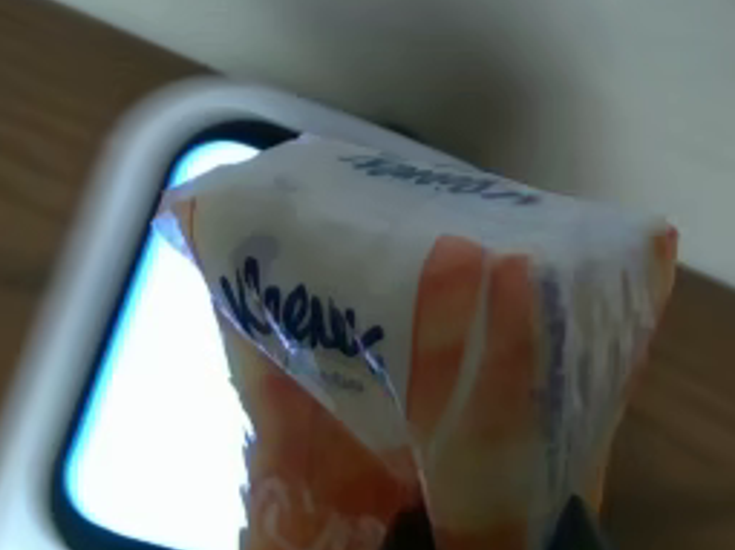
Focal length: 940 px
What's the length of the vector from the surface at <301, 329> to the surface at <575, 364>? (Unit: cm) Around 2.5 centimeters, point to point.
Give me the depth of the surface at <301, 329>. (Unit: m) About 0.087 meters from the camera.
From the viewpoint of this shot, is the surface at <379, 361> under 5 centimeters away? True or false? False.
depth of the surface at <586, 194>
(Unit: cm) The camera is 27.6 centimeters from the surface at <586, 194>.
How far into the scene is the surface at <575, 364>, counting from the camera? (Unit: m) It's 0.078 meters away.
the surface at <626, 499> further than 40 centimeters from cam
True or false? False.
